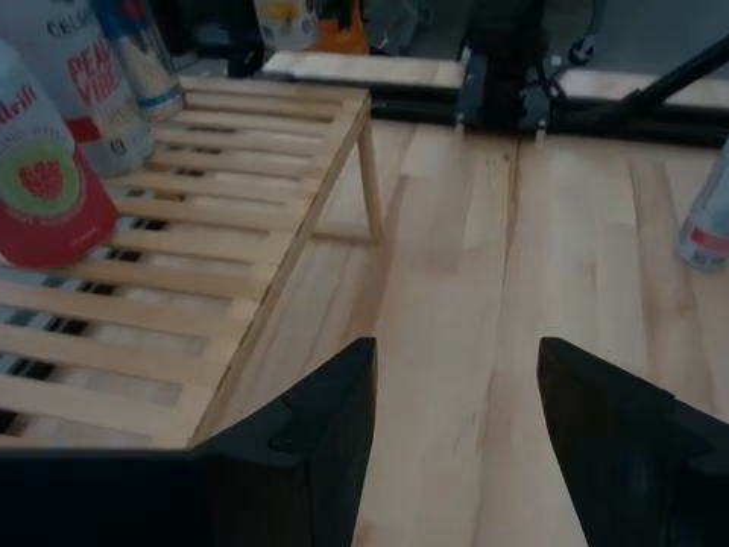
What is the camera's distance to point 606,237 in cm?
50.1

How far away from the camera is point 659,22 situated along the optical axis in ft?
9.013

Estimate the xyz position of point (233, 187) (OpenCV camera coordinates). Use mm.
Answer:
(-87, -58, 342)

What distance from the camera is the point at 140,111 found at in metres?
0.366

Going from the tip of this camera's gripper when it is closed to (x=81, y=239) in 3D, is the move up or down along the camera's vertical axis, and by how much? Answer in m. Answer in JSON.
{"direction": "up", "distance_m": 0.040}

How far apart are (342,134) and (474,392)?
233 mm

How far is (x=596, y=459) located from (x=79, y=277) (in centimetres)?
30.1

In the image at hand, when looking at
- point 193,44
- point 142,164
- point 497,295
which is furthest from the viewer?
point 193,44

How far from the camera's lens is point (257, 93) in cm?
42.7

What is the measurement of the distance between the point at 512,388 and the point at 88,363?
30.1cm

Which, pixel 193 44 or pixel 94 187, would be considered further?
pixel 193 44

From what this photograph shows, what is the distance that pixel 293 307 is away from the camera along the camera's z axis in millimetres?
484

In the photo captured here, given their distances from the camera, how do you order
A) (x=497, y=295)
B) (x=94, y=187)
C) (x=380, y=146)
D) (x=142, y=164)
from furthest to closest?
(x=380, y=146), (x=497, y=295), (x=142, y=164), (x=94, y=187)

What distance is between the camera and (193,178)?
1.159ft

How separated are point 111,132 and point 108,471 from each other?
1.163 ft

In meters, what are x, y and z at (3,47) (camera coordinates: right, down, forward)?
(-0.166, -0.105, 0.246)

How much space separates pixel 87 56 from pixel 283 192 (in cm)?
13.6

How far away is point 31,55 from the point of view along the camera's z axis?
0.294 metres

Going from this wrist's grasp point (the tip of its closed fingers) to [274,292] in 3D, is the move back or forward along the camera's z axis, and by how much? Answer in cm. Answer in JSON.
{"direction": "forward", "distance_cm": 18.0}

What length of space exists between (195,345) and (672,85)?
591 mm

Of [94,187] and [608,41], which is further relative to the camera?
[608,41]

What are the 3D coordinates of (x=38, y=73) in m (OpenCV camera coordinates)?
(-0.185, -0.114, 0.300)

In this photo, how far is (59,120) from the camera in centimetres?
27.6

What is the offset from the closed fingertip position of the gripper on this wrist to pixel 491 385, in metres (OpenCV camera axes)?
(0.085, 0.074, 0.297)

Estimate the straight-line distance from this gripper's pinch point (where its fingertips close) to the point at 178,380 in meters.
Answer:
0.174

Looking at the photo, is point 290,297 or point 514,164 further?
point 514,164

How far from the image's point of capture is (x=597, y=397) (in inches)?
2.87
